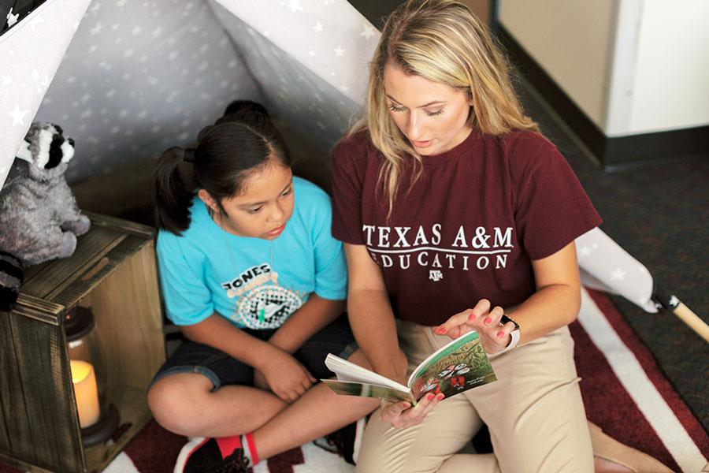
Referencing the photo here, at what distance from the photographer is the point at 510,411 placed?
1360 mm

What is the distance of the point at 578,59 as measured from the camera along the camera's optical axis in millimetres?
2328

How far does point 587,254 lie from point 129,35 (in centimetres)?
86

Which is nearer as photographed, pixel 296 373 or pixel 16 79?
pixel 16 79

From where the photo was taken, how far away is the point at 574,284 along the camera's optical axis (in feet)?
4.51

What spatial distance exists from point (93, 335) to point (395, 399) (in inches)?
25.5

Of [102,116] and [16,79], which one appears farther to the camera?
[102,116]

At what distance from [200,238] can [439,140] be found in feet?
1.44

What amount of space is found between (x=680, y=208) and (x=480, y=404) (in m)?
0.97

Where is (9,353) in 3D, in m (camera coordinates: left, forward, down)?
(0.53, 1.40, 0.18)

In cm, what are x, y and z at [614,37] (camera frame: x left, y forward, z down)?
(-60, 209, -46)

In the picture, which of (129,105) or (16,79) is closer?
(16,79)

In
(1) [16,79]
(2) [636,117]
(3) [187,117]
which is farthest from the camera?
(2) [636,117]

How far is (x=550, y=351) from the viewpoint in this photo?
1.42 metres

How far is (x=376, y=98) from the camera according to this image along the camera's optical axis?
51.9 inches

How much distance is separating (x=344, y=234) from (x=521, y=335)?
0.33 m

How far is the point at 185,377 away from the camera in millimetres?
1493

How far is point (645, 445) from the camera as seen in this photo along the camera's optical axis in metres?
1.53

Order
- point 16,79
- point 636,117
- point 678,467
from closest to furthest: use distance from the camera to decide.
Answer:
point 16,79 → point 678,467 → point 636,117

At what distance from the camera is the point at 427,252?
1415mm

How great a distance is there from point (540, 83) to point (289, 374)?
141 cm

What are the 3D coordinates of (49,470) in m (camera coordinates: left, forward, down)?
(0.51, 1.50, 0.39)

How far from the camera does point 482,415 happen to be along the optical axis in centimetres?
141
